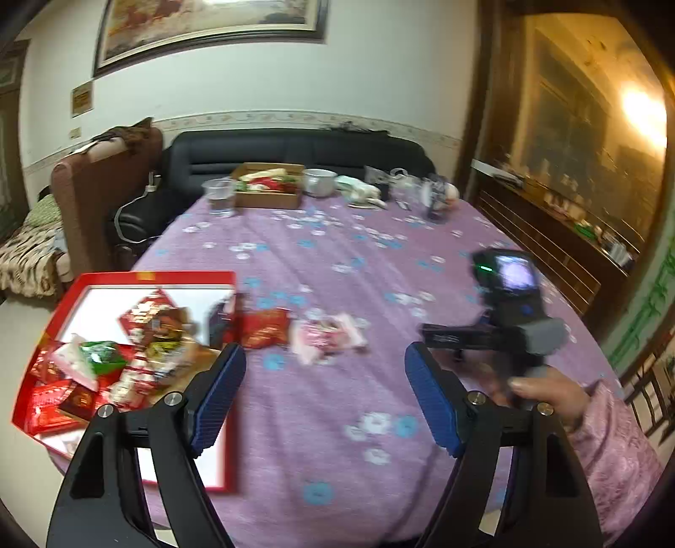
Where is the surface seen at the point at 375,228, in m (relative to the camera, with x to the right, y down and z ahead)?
(0.111, -0.104, 0.552)

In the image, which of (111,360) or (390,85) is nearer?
(111,360)

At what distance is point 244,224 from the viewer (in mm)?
499

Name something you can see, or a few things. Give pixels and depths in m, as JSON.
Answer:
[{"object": "red box", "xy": [148, 277], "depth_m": 0.298}, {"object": "red packet", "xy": [265, 328], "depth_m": 0.276}, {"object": "pink packet", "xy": [327, 337], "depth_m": 0.275}]

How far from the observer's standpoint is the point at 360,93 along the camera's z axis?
149.2 cm

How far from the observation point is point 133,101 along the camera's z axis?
123.4cm

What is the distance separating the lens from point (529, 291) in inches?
7.88

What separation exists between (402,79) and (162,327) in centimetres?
205.0

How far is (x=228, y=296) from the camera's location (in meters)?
0.32

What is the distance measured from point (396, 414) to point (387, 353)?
8.0cm

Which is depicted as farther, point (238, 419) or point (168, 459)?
point (238, 419)

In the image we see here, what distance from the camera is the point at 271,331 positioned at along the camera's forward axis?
274 mm

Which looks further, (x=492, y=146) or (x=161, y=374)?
(x=492, y=146)

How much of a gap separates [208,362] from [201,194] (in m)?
1.48

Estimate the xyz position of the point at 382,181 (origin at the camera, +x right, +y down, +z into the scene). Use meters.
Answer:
(0.168, -0.274, 0.705)

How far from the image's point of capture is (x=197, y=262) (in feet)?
1.26

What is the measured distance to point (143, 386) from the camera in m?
0.16

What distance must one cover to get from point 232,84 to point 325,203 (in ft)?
4.88
